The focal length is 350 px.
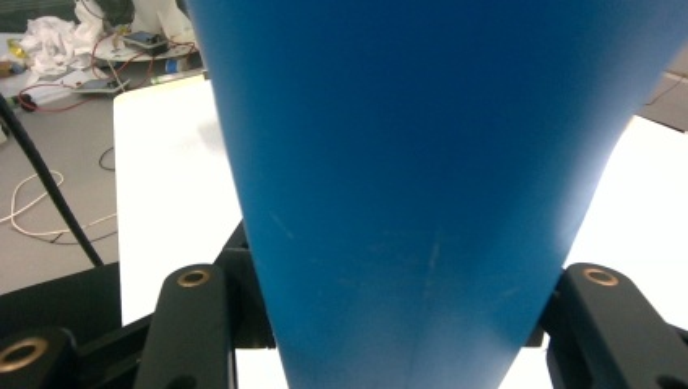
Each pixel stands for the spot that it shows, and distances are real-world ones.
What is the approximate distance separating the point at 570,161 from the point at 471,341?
3.8 cm

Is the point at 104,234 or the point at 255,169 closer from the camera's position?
the point at 255,169

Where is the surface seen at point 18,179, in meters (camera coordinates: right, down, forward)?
(-1.332, -0.062, 1.437)

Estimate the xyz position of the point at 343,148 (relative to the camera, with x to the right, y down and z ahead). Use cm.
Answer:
(0.0, -0.6, 4.5)

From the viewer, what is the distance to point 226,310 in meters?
0.07

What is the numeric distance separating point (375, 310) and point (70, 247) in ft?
4.51

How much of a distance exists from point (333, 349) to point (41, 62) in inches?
110.14

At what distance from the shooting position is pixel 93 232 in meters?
1.18

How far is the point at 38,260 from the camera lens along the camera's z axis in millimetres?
1088

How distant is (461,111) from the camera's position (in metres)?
0.04

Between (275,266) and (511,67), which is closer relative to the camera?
(511,67)

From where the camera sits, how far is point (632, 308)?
6.5 cm

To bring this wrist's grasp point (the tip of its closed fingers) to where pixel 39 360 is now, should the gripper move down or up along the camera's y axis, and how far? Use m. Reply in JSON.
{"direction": "down", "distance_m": 0.020}

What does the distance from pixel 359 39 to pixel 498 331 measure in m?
0.06

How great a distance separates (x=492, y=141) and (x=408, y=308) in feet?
0.10

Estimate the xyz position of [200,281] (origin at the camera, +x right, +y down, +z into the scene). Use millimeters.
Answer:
(-31, 19, 76)

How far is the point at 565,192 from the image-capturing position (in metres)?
0.05

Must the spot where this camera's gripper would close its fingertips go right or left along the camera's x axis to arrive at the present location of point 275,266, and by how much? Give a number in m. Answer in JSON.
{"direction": "left", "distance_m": 0.021}

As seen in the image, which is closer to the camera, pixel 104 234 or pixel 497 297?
pixel 497 297

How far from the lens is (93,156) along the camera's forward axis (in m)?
1.54

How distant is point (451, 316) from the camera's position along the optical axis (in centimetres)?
6.2

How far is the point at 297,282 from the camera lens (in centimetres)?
6.2

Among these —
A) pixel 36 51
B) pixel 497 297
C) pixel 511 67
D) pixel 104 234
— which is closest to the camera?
pixel 511 67

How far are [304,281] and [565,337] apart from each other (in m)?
0.06

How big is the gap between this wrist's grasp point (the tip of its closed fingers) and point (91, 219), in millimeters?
1426

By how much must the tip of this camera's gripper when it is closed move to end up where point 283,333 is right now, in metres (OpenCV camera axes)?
(-0.022, 0.023, -0.038)

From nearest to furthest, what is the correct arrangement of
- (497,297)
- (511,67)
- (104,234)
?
(511,67), (497,297), (104,234)
